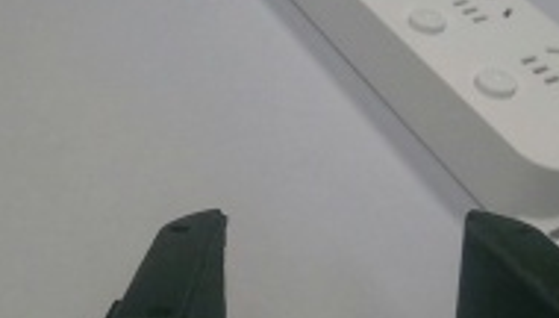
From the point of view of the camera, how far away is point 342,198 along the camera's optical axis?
0.757ft

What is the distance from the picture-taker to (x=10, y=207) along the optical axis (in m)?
0.21

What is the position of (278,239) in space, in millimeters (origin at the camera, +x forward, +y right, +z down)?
(215, -1, 28)

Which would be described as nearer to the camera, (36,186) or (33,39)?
(36,186)

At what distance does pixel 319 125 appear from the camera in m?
0.26

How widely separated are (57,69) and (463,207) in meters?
0.17

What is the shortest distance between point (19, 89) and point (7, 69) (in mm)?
15

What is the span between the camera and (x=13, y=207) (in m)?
0.21

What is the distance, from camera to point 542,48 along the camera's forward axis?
9.83 inches

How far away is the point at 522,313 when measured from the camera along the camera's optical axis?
0.262 ft

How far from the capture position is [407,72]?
25.0cm

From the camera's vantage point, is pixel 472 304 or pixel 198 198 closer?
pixel 472 304

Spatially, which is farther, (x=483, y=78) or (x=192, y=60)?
(x=192, y=60)

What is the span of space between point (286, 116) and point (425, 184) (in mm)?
61

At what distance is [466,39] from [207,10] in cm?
12.3

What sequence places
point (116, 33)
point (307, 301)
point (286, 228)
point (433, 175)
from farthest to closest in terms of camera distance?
point (116, 33)
point (433, 175)
point (286, 228)
point (307, 301)

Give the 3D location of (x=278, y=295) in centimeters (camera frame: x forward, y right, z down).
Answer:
(19.9, 0.0, 4.3)

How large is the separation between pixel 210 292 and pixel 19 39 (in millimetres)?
233

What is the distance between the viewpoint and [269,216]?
0.728ft

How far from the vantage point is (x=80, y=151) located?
0.24m

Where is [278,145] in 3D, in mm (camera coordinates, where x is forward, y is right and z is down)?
(248, -1, -5)

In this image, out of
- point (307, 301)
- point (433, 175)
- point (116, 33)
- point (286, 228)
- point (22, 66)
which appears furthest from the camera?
point (116, 33)

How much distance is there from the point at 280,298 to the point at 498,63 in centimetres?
12.1
